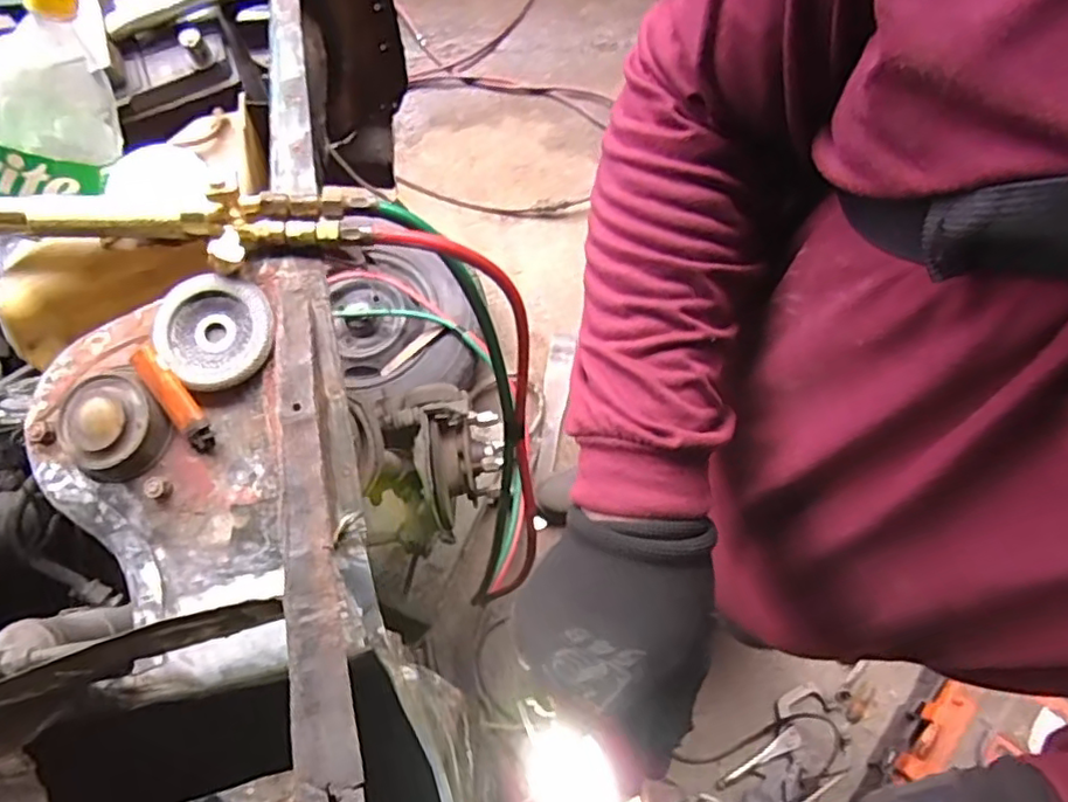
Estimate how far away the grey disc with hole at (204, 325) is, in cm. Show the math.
Edge pixels: (150, 334), (273, 334)
Real span ≈ 8.6 cm
Apparent span = 273 - 150 = 123 px
Focal length ≈ 680 px
Distance from the camera = focal length × real span / apparent span = 680 × 8.6 / 123 = 47.5 cm
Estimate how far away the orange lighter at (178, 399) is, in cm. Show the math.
Edge pixels: (137, 349), (212, 449)
Real span ≈ 8.4 cm
Apparent span = √((212 - 137)² + (449 - 349)²) = 125 px
Distance from the camera = focal length × real span / apparent span = 680 × 8.4 / 125 = 45.7 cm
